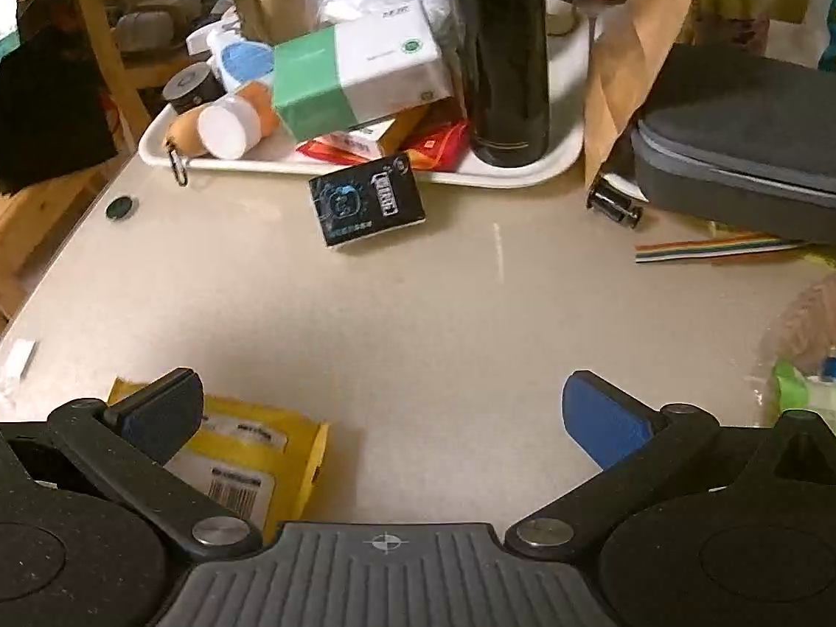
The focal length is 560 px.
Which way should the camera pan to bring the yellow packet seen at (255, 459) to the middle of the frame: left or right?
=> left
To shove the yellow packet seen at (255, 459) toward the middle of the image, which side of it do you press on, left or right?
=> left
